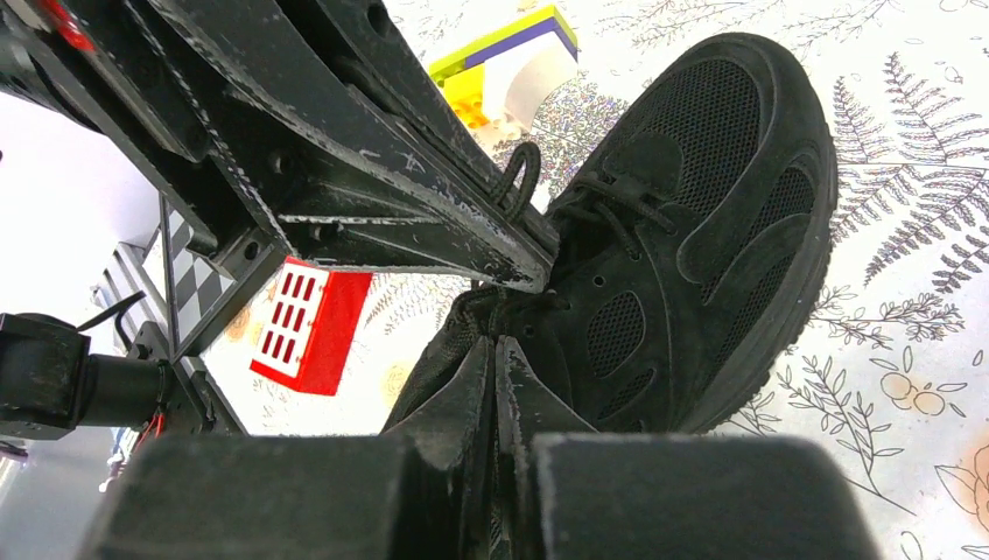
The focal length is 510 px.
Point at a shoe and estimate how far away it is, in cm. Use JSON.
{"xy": [692, 210], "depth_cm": 17.4}
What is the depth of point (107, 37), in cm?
9.6
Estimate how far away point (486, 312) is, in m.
0.172
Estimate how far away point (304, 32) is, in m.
0.117
